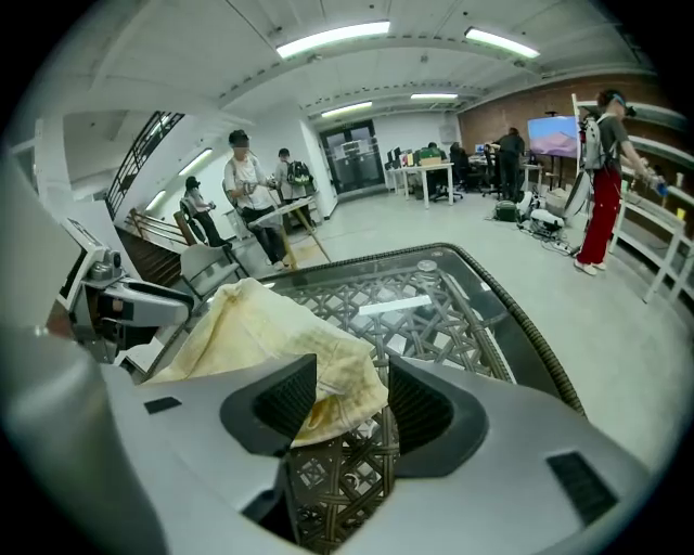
Can the camera see the table right now? Return JSON. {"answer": true}
Determine the distance from point <440, 181> to point <284, 169>. In meters, please. Roughly is fine. Return JSON. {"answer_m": 3.0}
what is distance between point <455, 208> and the pants seen at <260, 326>
In meters, please. Roughly is fine. Return JSON. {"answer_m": 3.3}
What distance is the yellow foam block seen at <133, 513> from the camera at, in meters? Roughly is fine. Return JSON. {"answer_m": null}
